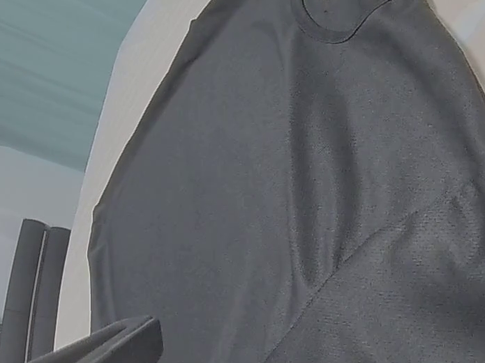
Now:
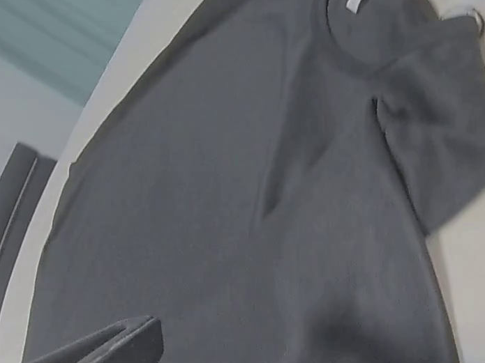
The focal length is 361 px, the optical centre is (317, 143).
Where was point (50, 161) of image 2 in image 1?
[60, 229]
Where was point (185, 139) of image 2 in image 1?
[208, 140]
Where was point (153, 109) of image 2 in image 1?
[168, 131]
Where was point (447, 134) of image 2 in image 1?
[416, 55]
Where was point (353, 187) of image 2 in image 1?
[359, 115]
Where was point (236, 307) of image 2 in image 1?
[292, 236]
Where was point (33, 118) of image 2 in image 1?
[34, 191]
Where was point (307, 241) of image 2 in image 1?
[335, 164]
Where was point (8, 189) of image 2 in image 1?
[26, 265]
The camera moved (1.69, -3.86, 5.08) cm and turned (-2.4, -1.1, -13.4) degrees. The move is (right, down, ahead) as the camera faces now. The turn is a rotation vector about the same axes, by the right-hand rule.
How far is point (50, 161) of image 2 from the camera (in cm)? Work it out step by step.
Match in image 1: (60, 229)
Lens distortion: too large to triangulate
Depth by eye ≈ 200.9 cm
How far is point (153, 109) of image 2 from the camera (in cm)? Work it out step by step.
Match in image 1: (168, 131)
Lens distortion: too large to triangulate
Depth by eye ≈ 40.3 cm
